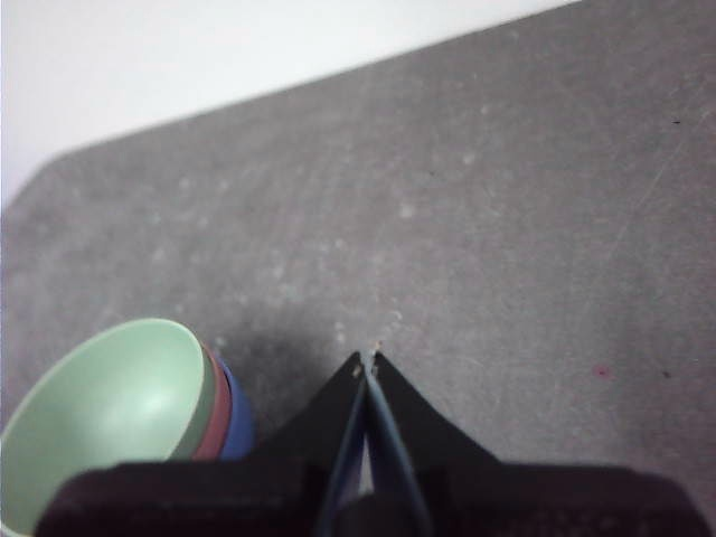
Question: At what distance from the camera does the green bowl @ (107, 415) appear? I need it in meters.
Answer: approximately 0.391 meters

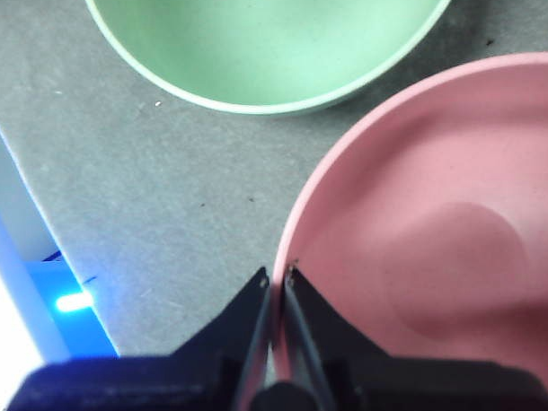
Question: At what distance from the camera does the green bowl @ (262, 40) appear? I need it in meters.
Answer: approximately 0.210 meters

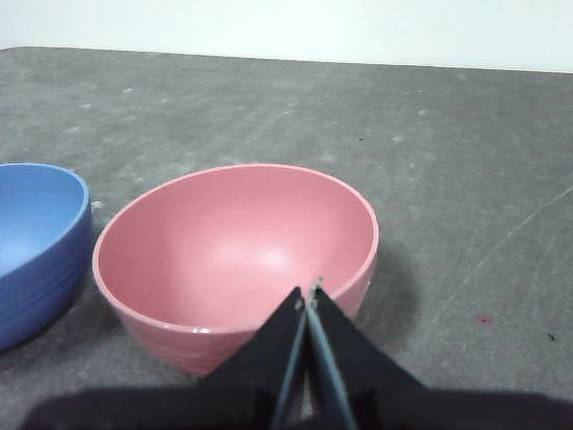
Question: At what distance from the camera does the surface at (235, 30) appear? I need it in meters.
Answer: approximately 0.805 meters

